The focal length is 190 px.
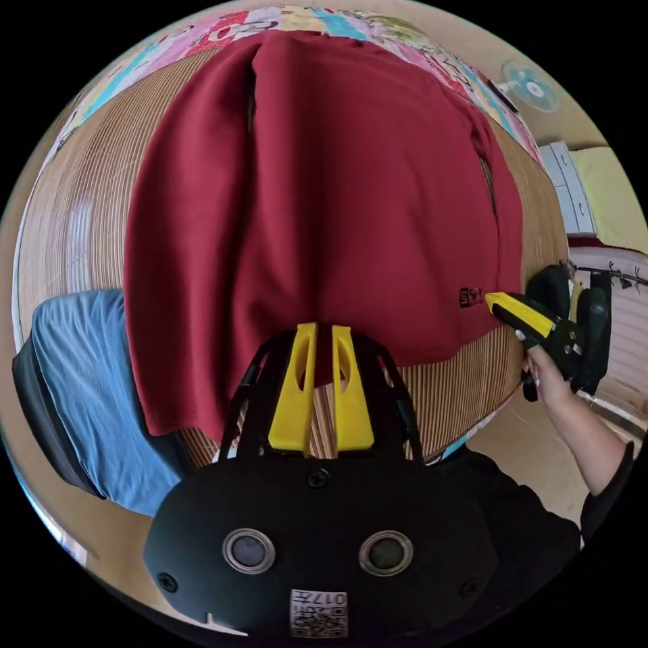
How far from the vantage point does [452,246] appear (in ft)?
0.53

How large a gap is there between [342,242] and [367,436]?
12.4cm

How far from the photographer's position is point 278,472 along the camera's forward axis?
4.5cm

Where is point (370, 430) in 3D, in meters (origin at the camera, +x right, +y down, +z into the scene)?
(0.018, 0.040, 0.064)

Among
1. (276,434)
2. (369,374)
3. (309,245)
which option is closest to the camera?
(276,434)

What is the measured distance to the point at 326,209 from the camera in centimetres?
12.6

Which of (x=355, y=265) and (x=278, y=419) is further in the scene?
(x=355, y=265)

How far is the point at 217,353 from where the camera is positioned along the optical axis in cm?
11.7

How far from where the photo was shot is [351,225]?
0.434ft

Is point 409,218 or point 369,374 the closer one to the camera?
point 369,374

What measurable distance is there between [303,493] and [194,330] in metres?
0.12

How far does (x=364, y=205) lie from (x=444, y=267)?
100 mm

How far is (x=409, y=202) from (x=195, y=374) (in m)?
0.22

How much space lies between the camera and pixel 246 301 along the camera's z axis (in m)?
0.12

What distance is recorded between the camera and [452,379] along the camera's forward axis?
0.685 ft

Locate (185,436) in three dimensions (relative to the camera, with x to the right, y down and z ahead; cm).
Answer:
(-13.7, 10.9, 13.6)

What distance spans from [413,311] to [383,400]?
0.339ft

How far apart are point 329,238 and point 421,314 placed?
0.332 feet

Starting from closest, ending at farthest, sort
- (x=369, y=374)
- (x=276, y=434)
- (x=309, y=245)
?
(x=276, y=434), (x=369, y=374), (x=309, y=245)

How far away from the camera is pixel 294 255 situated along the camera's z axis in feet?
0.39

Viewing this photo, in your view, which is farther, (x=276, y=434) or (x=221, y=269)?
(x=221, y=269)

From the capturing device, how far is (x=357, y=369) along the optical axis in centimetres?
9.0

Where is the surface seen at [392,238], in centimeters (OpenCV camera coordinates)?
(5.5, -7.0, 13.9)
